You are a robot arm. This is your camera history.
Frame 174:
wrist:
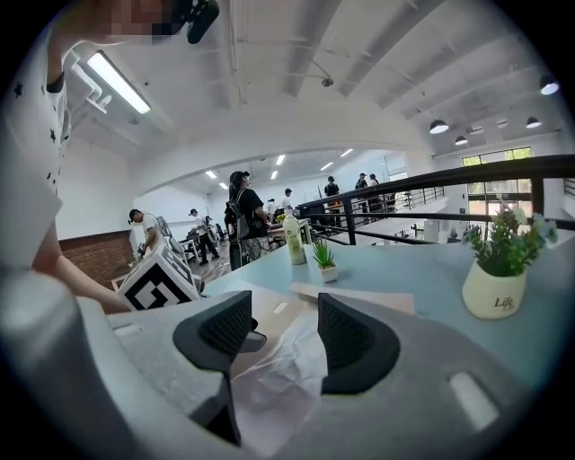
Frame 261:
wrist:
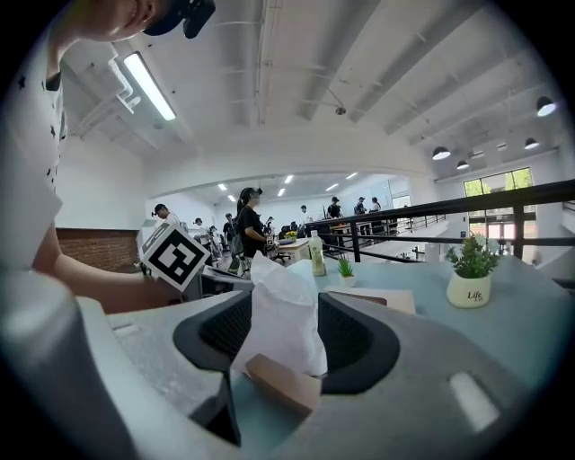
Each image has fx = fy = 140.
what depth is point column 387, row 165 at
The depth is 3.37 m.
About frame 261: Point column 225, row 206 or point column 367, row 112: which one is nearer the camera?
That's point column 367, row 112.
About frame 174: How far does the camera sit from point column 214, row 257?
Roughly 4.17 m.
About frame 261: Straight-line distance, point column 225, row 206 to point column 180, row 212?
It's about 1.77 m.
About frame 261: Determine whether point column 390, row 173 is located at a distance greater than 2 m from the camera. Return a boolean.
true
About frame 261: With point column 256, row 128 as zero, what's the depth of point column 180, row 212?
Roughly 0.89 m farther from the camera.
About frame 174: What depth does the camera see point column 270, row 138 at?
It's 2.51 m away.
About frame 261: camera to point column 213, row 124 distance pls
The camera is 2.39 m from point column 213, row 124.
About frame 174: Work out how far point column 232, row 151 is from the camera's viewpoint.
2.40 m from the camera.
